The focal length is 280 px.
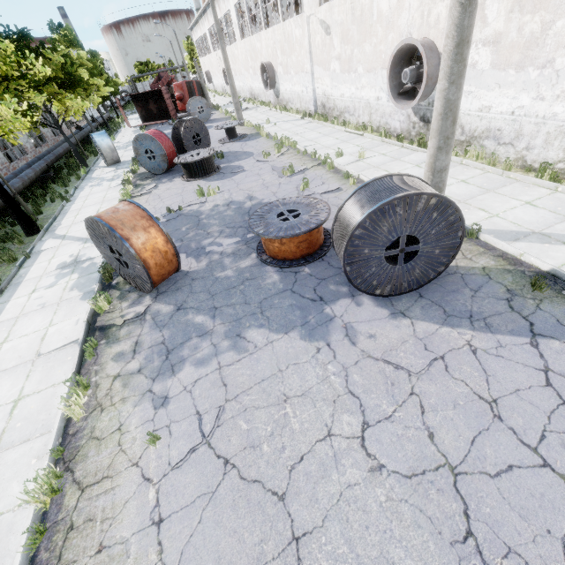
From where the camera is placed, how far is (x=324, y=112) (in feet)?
60.0

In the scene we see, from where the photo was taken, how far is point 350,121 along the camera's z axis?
15992mm

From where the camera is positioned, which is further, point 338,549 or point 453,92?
point 453,92

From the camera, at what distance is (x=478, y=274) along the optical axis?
5.58 m

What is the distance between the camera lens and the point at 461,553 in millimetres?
2773

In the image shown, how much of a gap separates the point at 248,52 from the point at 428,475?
116 ft

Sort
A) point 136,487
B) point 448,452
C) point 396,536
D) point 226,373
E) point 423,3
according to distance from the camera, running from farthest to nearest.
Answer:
point 423,3, point 226,373, point 136,487, point 448,452, point 396,536

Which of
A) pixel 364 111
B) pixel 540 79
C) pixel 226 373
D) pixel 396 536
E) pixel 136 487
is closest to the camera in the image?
pixel 396 536

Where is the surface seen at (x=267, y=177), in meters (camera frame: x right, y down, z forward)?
(-0.62, -4.51, 12.09)

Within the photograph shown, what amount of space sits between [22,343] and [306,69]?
2087 cm

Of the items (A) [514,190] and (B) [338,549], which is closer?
(B) [338,549]

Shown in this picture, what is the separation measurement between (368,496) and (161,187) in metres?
14.3

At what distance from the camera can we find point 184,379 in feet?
16.1

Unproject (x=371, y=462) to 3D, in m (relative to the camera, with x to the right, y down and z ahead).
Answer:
(1.10, 2.22, 3.49)

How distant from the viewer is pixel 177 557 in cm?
313

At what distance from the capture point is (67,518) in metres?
3.61

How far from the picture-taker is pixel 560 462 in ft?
10.4

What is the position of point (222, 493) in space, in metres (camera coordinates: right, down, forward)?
(-0.75, 2.62, 3.52)

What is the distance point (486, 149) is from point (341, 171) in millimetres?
4778

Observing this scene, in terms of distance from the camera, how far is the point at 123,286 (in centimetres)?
754

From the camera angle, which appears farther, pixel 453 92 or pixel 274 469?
pixel 453 92

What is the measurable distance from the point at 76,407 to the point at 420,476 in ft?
17.4

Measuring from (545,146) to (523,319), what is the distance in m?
6.34
